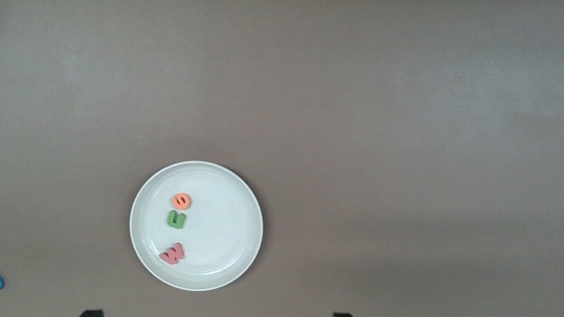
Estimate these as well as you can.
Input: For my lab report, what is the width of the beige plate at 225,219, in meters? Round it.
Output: 0.20
